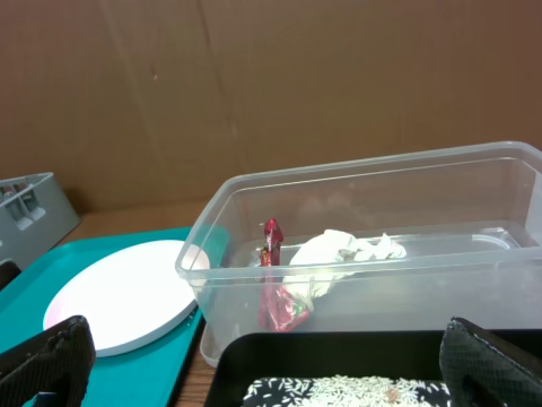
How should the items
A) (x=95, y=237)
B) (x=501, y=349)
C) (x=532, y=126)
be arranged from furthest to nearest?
1. (x=95, y=237)
2. (x=532, y=126)
3. (x=501, y=349)

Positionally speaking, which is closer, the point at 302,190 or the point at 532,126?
the point at 302,190

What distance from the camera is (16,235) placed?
0.55m

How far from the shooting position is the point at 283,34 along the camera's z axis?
0.53 m

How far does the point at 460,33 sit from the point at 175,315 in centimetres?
51.3

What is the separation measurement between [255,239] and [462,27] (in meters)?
0.40

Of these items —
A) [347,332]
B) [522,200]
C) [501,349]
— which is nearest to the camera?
[501,349]

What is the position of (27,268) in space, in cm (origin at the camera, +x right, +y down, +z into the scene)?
(-35.2, 9.4, 52.0)

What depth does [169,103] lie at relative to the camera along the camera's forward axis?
59.4cm

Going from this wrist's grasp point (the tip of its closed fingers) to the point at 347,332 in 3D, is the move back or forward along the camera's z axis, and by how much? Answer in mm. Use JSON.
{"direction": "forward", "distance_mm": 174}

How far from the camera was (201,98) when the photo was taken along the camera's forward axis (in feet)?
1.92

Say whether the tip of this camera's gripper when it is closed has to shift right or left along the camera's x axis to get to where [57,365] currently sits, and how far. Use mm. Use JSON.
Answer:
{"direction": "left", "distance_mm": 45}

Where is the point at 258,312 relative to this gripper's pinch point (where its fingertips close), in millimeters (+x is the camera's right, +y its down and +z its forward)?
(-9, 52, 195)

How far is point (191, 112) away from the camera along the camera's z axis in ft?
1.96

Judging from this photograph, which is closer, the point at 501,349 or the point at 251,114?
the point at 501,349

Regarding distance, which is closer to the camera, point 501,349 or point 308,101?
point 501,349

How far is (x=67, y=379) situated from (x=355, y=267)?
198mm

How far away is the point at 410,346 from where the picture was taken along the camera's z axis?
261mm

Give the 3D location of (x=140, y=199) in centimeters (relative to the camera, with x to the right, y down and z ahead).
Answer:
(-24.8, -0.8, 69.1)

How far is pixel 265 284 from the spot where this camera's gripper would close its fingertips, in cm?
17.9

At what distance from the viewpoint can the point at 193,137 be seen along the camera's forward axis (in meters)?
0.62

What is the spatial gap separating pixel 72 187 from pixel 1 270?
221mm

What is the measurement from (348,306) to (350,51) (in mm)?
393

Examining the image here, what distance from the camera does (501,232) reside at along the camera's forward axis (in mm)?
392

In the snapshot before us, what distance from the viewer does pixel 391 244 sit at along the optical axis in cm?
38.9

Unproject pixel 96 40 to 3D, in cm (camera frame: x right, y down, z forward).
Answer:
(-27.1, -25.4, 56.0)

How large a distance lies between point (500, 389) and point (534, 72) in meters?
0.59
